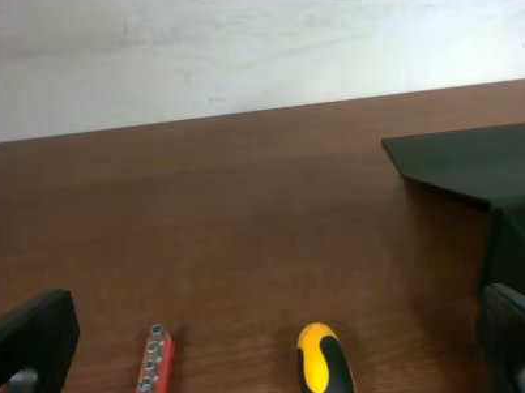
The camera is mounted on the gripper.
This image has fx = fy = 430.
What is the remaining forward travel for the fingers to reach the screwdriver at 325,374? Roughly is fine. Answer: I'd say 0.09 m.
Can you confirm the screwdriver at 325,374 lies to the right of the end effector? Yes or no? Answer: Yes.
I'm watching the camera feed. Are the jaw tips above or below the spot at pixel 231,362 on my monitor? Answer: The jaw tips appear above the spot at pixel 231,362 in the photo.
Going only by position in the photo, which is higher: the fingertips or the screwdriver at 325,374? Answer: The fingertips are higher in the photo.
